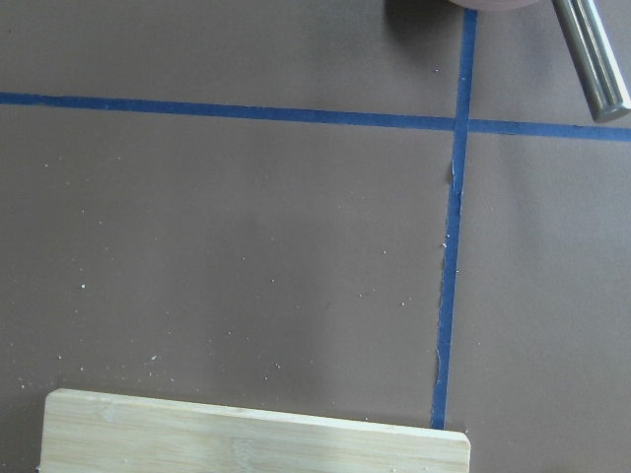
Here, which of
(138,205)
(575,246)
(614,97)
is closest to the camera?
(614,97)

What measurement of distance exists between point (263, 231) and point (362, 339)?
117mm

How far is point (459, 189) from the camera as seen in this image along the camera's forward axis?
1.173 ft

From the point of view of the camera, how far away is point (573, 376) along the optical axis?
35.1 centimetres

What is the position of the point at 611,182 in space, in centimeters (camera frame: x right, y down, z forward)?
(22.7, -4.0, 35.0)

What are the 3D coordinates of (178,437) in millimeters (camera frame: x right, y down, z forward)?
(-108, 158, 356)

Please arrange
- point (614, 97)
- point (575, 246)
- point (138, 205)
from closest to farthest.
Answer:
1. point (614, 97)
2. point (575, 246)
3. point (138, 205)

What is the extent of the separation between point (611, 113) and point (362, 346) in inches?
9.03

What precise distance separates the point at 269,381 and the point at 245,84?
0.242m

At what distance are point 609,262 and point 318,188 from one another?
0.759ft

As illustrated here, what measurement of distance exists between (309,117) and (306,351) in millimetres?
188

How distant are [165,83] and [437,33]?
22.3cm

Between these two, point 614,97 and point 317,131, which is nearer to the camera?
point 614,97

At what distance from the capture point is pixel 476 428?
35.5 centimetres

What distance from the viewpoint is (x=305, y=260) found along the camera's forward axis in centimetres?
36.6

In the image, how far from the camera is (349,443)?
0.348 meters

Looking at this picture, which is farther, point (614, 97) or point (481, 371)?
point (481, 371)

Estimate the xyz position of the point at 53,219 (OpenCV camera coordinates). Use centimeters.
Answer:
(-22.1, -1.3, 38.2)

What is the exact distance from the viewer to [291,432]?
35.1 cm

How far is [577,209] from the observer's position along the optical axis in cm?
35.1

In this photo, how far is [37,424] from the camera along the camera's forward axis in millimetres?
380

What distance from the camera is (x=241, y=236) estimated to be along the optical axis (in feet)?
1.215

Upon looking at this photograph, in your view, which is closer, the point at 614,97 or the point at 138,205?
the point at 614,97
